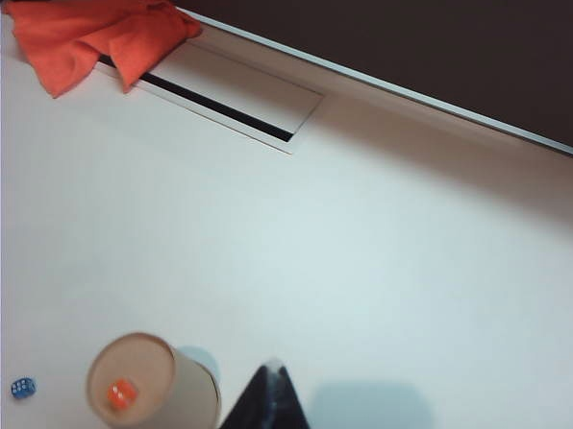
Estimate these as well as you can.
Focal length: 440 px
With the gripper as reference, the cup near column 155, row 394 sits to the left.
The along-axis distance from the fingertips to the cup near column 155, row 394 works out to 9.5 cm.
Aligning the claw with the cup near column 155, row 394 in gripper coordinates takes 8.6 cm left and 15.2 cm down.
